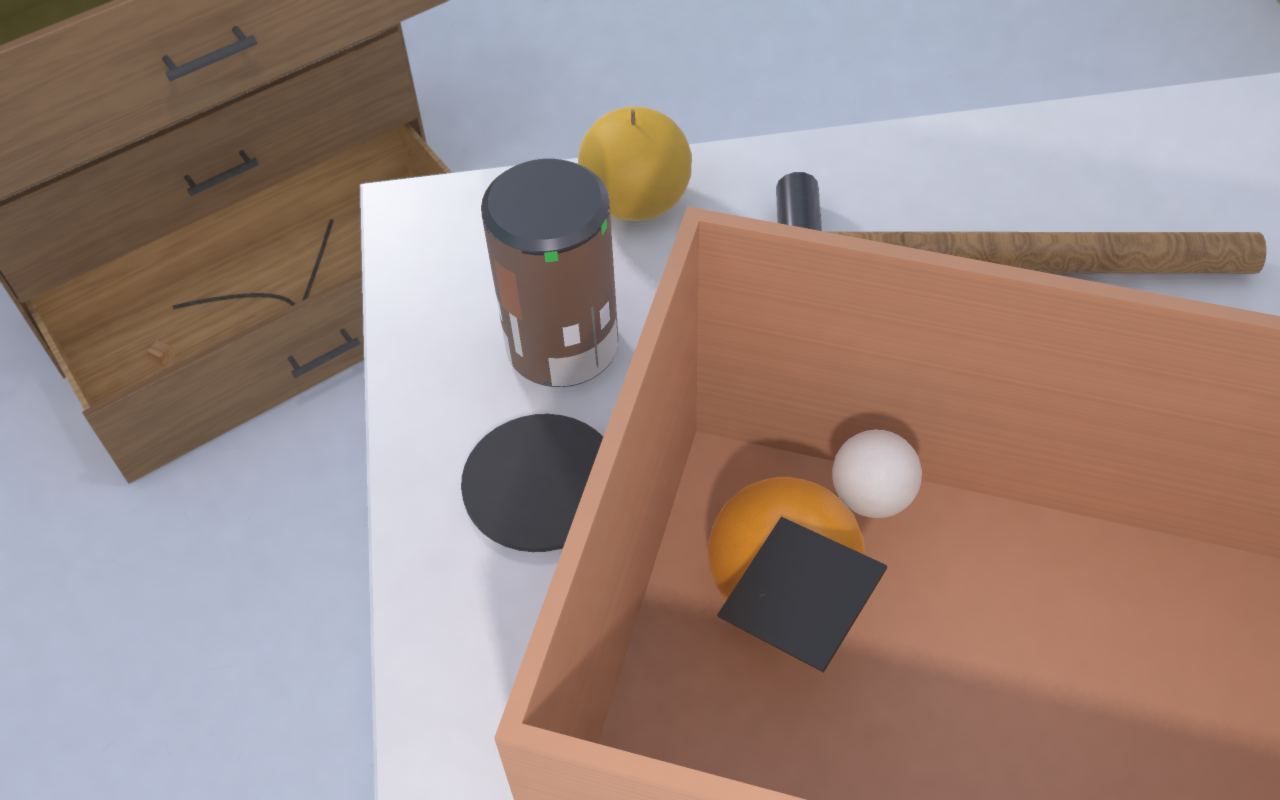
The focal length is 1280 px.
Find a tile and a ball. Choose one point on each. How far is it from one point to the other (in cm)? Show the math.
Tile: pixel (802, 593), depth: about 56.6 cm
Ball: pixel (877, 473), depth: about 60.2 cm
Difference across the image: about 6.4 cm
Depth difference = 60.2 - 56.6 = 3.6 cm
Straight-line distance = sqrt(difference across the image^2 + depth difference^2) = sqrt(6.4^2 + 3.6^2) = 7.3 cm
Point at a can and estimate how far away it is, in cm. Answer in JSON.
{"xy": [553, 270], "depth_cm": 65.3}
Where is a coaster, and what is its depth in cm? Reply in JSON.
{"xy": [529, 480], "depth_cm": 69.6}
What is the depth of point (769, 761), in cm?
60.2
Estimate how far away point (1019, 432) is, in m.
0.635
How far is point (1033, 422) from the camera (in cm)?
62.6
